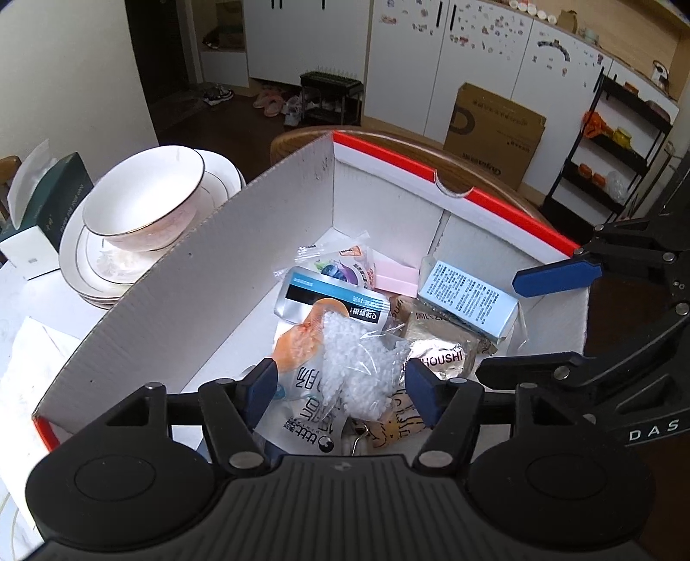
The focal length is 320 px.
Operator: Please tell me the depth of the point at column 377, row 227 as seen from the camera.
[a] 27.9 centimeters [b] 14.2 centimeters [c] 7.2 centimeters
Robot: a
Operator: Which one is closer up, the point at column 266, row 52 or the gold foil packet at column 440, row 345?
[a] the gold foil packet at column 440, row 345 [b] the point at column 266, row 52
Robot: a
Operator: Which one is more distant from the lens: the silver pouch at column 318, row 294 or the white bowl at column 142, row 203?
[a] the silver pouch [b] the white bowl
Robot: b
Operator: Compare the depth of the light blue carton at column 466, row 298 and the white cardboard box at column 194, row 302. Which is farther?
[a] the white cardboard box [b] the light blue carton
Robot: b
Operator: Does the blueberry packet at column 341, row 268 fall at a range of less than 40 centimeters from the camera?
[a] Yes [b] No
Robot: a
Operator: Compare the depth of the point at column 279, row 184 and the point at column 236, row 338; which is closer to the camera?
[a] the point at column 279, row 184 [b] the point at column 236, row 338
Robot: a
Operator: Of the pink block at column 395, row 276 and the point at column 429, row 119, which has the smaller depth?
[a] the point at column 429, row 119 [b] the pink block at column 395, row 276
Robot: b
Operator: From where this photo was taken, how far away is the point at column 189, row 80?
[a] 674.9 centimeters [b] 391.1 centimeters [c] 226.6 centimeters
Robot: c
